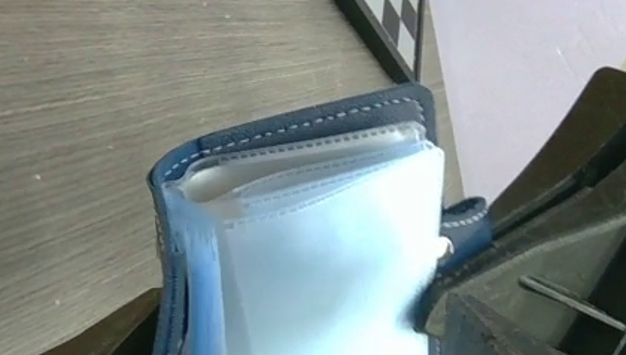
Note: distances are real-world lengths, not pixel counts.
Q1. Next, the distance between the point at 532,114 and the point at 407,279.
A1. ~0.647 metres

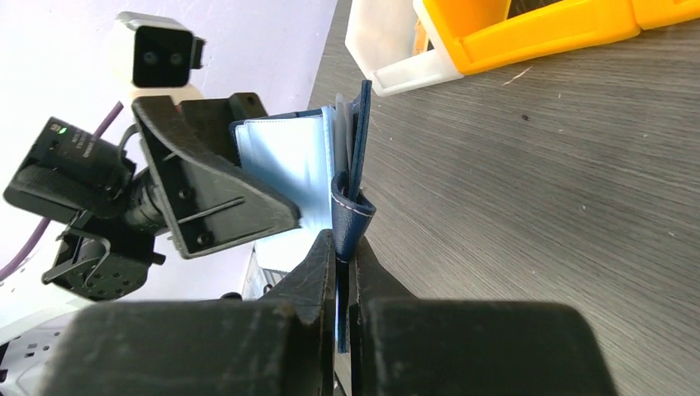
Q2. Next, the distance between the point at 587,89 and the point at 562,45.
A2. ~0.035 metres

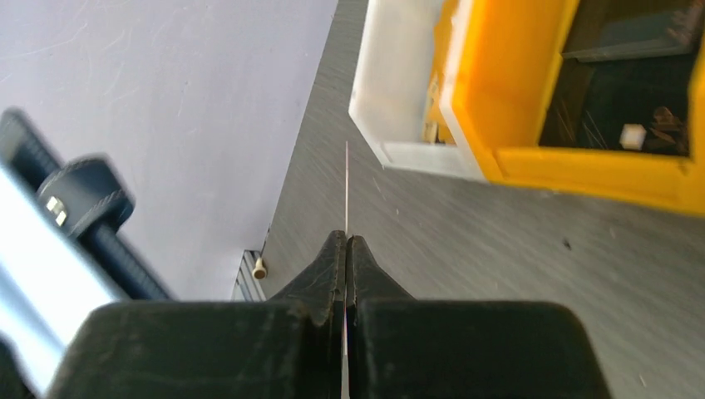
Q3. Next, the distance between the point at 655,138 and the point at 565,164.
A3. ~0.047 metres

